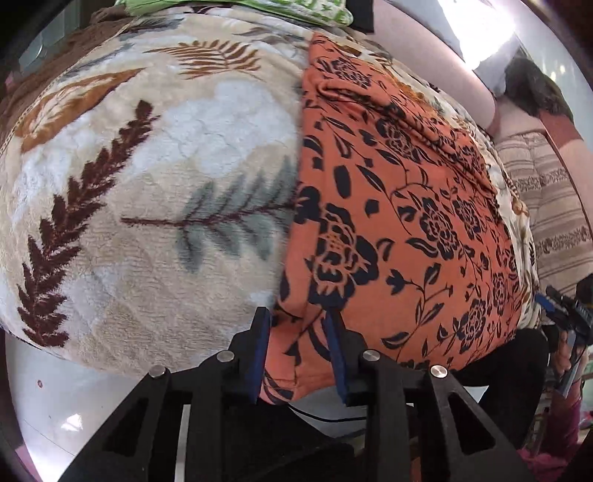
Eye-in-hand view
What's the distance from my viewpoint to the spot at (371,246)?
Approximately 6.3 in.
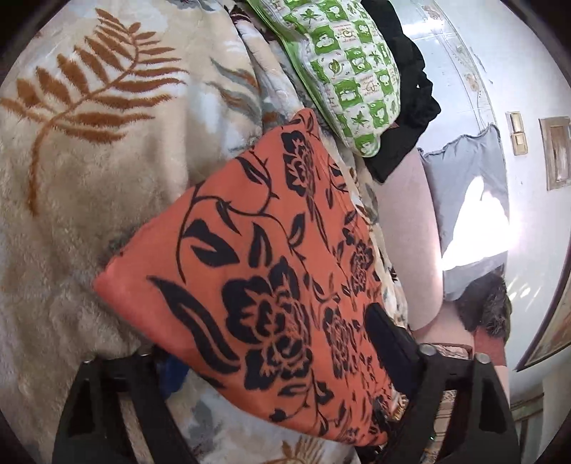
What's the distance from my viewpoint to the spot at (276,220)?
Approximately 5.1 in.
